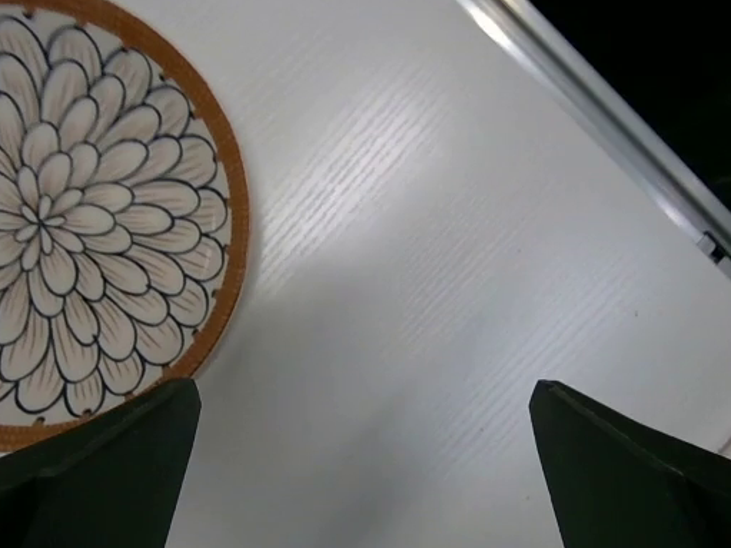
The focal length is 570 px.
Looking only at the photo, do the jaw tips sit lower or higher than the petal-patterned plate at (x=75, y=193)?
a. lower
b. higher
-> a
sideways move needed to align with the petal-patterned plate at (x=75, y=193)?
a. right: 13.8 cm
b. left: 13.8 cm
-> b
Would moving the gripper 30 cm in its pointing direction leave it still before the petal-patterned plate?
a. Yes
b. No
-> b
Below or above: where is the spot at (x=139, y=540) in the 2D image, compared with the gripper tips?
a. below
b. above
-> a
